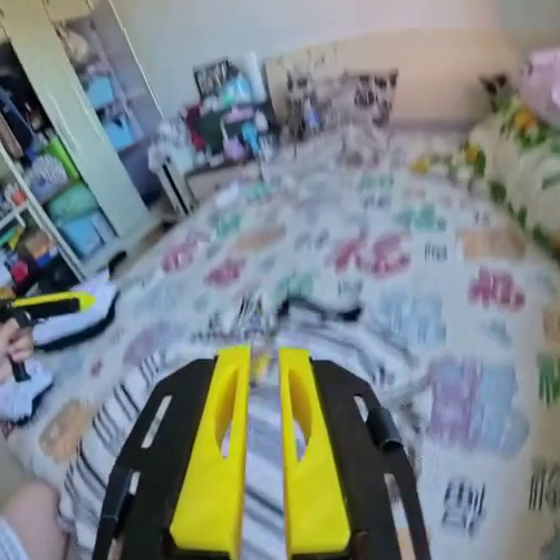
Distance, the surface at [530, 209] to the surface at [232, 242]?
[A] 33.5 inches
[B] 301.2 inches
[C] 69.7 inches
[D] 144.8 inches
A

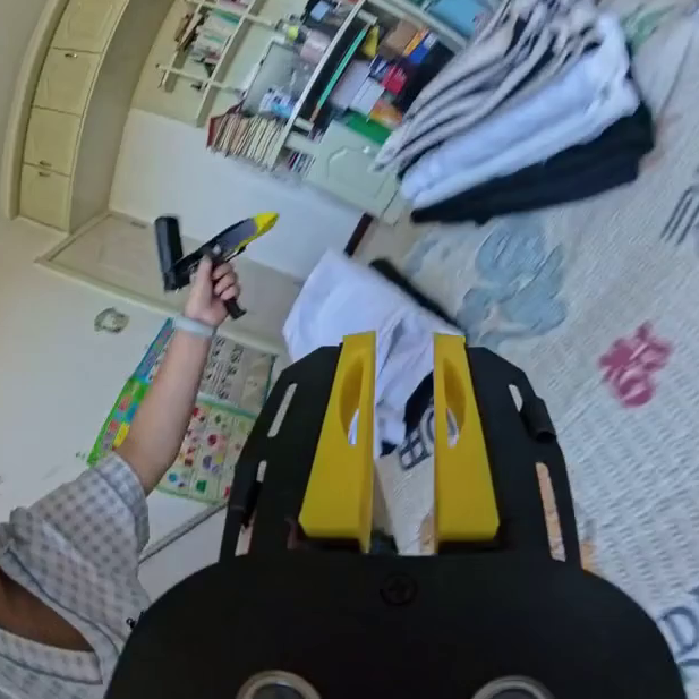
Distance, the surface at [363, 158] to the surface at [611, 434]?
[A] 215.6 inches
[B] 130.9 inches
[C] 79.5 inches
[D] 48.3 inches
C

